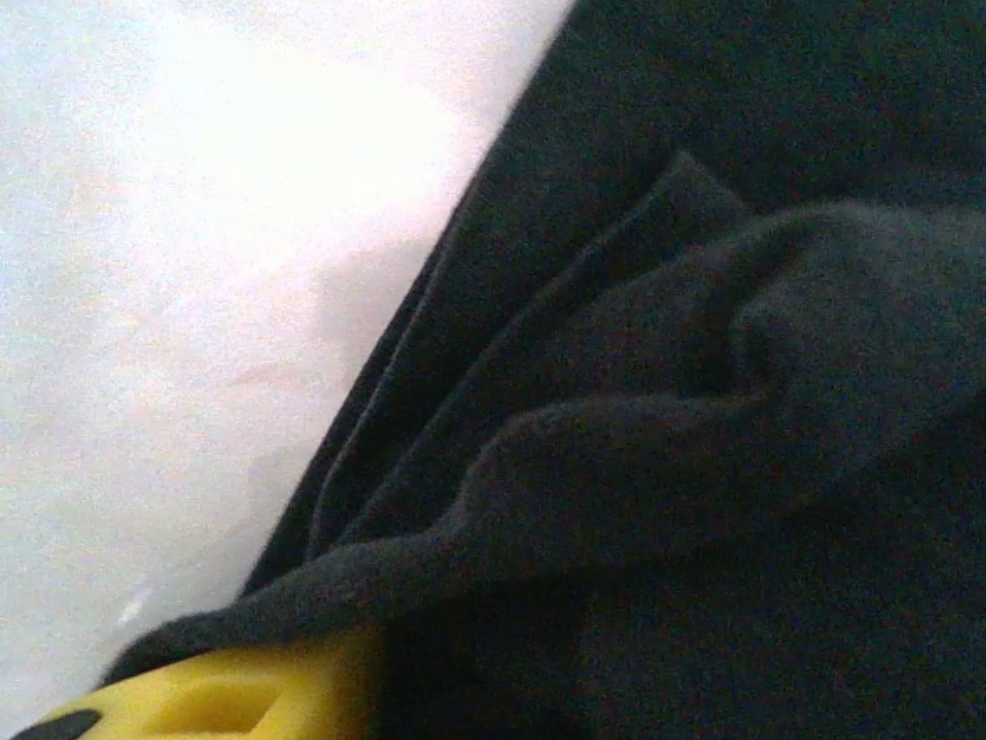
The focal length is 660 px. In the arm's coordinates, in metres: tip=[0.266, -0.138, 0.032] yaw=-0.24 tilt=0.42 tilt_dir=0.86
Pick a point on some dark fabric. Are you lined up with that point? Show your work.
Dark fabric: at (691, 472)
Going straight down, the gripper lands at: (532, 640)
Offset right in the picture ≈ 0.015 m
Offset up in the picture ≈ 0.027 m
Picture right, in the arm's axes = (cos(yaw), sin(yaw)) = (cos(-0.24), sin(-0.24)) = (0.971, -0.238)
Picture up, in the arm's axes = (-sin(yaw), cos(yaw)) = (0.238, 0.971)
Move = offset right · picture right + offset up · picture up = 0.015 · (0.971, -0.238) + 0.027 · (0.238, 0.971) = (0.021, 0.023) m
Goal = tip + move = (0.266, -0.138) + (0.021, 0.023) = (0.287, -0.115) m
Length of the move = √(0.021² + 0.023²) = 0.031 m
Lined up (within 0.02 m)? 0.031 ≥ 0.02, so no
